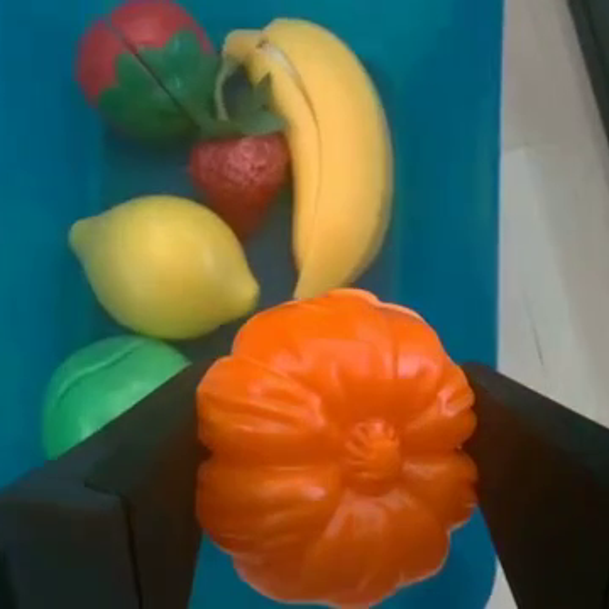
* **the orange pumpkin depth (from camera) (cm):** 8.1
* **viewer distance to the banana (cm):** 16.6
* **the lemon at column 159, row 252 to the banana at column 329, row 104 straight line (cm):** 6.9
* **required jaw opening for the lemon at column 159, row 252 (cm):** 4.5
